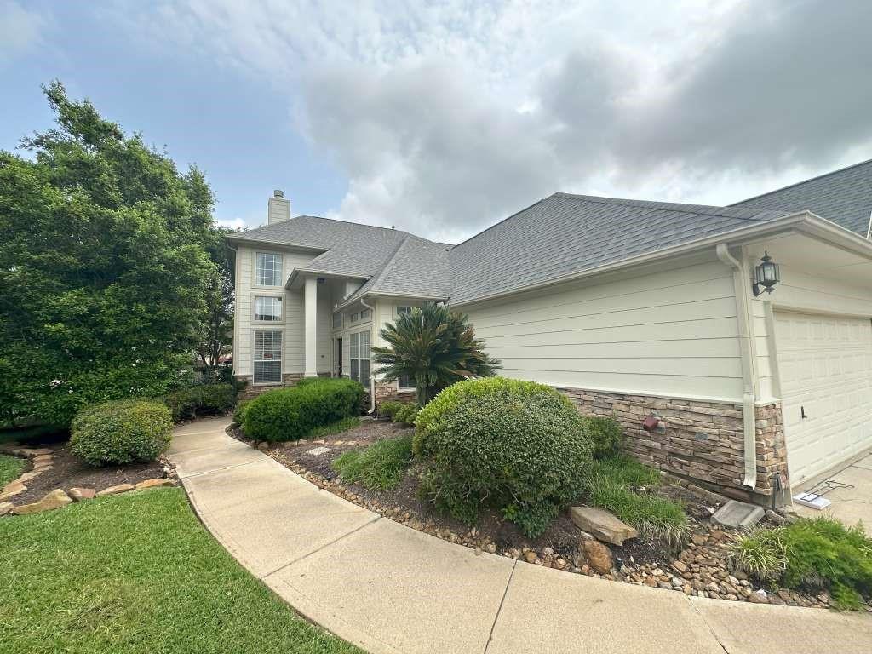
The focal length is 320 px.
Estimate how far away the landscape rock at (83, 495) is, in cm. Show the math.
Edge pixels: (67, 494), (96, 494)
Physical size ≈ 39.9 cm
Size in pixels = 96 - 67 = 29 px
Depth = focal length × physical size / size in pixels = 320 × 39.9 / 29 = 440.3 cm
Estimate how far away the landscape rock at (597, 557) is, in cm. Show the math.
Edge pixels: (597, 540), (597, 573)
Physical size ≈ 29.4 cm
Size in pixels = 573 - 540 = 33 px
Depth = focal length × physical size / size in pixels = 320 × 29.4 / 33 = 285.1 cm
